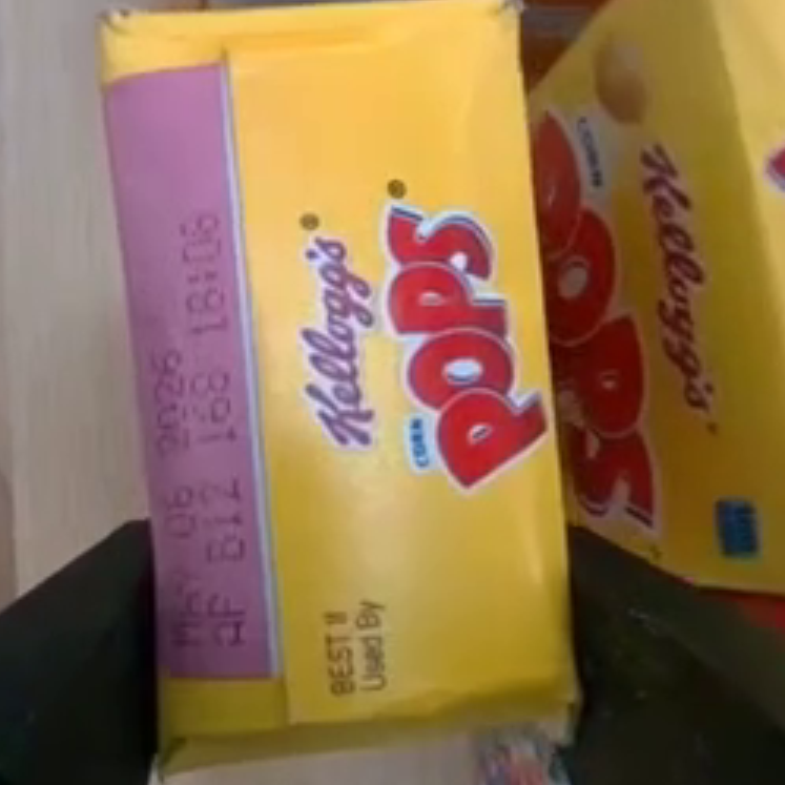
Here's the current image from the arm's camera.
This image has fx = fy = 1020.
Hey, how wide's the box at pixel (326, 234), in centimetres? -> Probably around 3.7 cm.
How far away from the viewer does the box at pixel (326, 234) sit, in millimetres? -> Roughly 91 mm from the viewpoint.
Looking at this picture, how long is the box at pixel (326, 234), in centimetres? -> Probably 6.5 cm.
